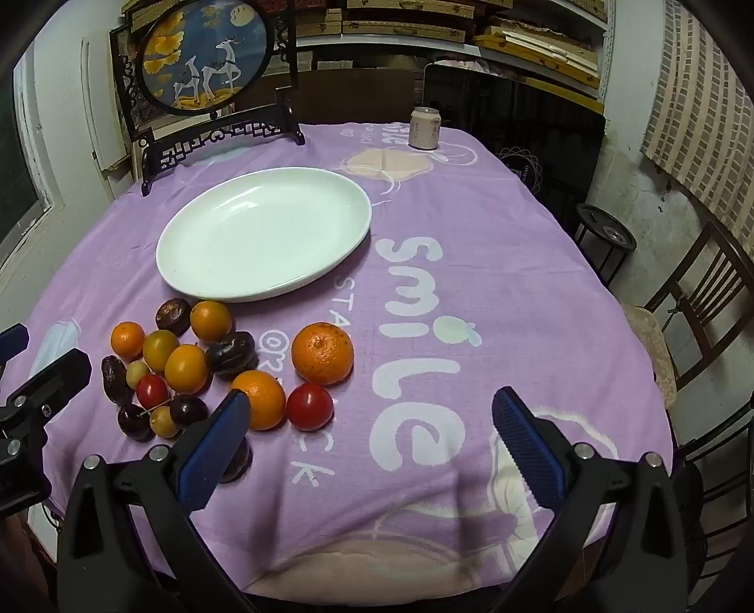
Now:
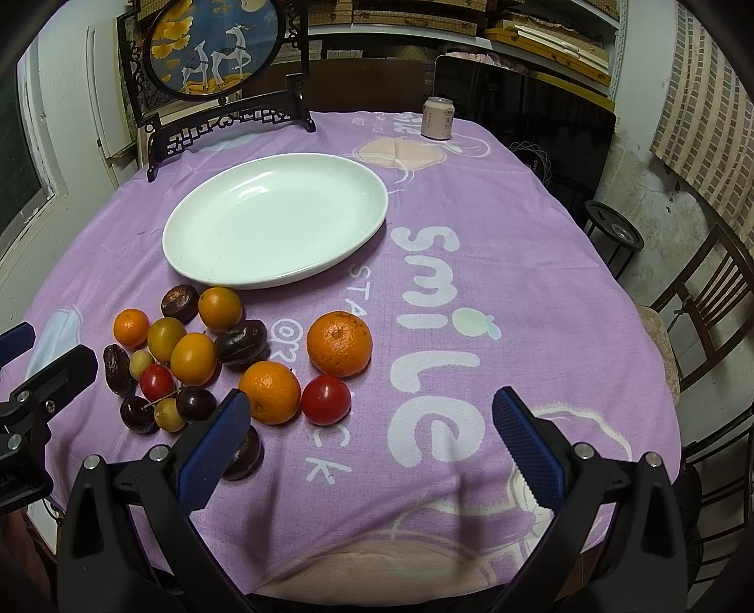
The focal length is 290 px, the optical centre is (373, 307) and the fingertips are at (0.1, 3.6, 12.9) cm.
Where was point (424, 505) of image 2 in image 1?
[404, 507]
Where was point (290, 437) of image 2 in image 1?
[277, 442]
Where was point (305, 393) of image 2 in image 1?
[289, 400]
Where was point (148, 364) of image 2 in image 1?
[143, 374]
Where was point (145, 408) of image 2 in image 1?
[141, 416]
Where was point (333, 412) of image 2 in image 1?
[317, 418]
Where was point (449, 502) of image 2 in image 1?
[428, 504]
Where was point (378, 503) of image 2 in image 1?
[359, 505]
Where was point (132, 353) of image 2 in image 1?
[129, 364]
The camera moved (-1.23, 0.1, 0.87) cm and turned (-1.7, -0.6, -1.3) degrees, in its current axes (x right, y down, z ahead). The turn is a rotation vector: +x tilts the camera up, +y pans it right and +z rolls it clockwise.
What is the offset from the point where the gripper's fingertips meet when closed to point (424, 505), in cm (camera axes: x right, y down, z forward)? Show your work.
In image 1: (404, 507)
Lens distortion: too large to triangulate
Depth ≈ 13.8 cm
Right of the camera ≈ 3.0 cm
Down from the camera ≈ 11.5 cm
Offset = (right, down, depth) − fingertips = (3.0, 11.5, 13.8) − (0.1, 3.6, 12.9) = (2.9, 7.9, 0.9) cm
If I closed now, would that point be between the fingertips? no
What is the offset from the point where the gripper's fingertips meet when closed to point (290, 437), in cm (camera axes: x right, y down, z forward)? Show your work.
In image 1: (277, 442)
Lens distortion: too large to triangulate
Depth ≈ 17.0 cm
Right of the camera ≈ -5.4 cm
Down from the camera ≈ 8.5 cm
Offset = (right, down, depth) − fingertips = (-5.4, 8.5, 17.0) − (0.1, 3.6, 12.9) = (-5.5, 4.9, 4.1) cm
If I closed now, would that point be between the fingertips? no
